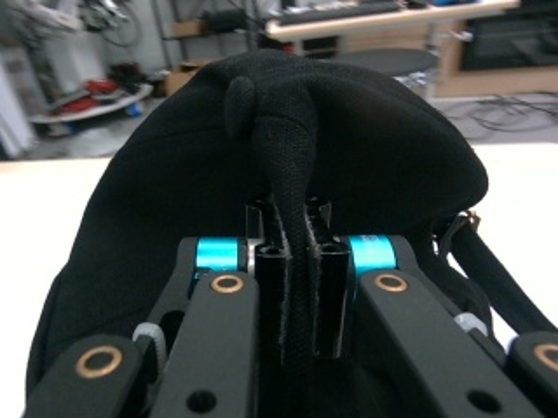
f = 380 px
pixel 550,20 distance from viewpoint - 2.3 meters
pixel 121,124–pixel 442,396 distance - 3.0 meters
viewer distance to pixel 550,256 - 0.3 meters
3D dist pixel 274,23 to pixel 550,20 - 1.8 meters
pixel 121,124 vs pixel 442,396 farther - pixel 121,124
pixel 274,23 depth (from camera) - 1.5 meters
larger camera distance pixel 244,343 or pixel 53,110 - pixel 53,110
